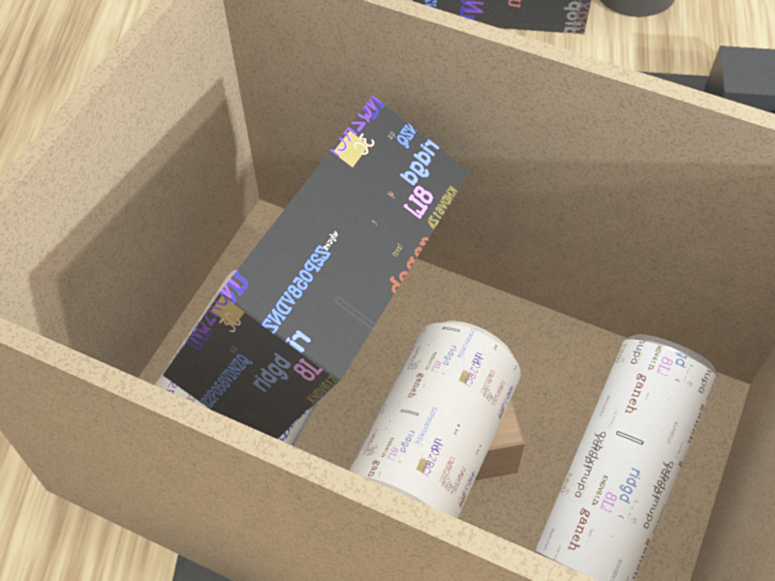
The straight-line distance between the box @ (320, 276) and the can @ (629, 459) is 19 centimetres.
The estimated depth of the can @ (629, 459) from the camera is 52 centimetres.
The Euclidean distance from the point at (222, 120) to the jar @ (441, 415) measures 24 centimetres.
